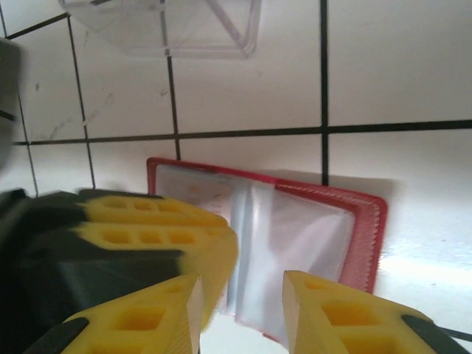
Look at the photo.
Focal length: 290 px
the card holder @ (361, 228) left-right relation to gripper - right
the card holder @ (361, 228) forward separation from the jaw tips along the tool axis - 0.053 m
